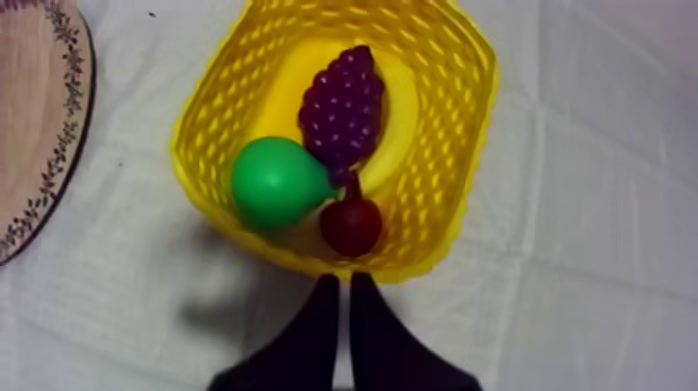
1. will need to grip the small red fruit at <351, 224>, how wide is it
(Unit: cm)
Best guess: 4.5 cm.
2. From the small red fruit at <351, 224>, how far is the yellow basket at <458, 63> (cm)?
They're about 15.0 cm apart.
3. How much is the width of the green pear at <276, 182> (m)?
The green pear at <276, 182>: about 0.065 m.
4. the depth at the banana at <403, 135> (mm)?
315 mm or so.
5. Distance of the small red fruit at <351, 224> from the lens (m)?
Somewhere near 0.287 m.
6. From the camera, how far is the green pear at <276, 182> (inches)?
It's about 10.3 in away.
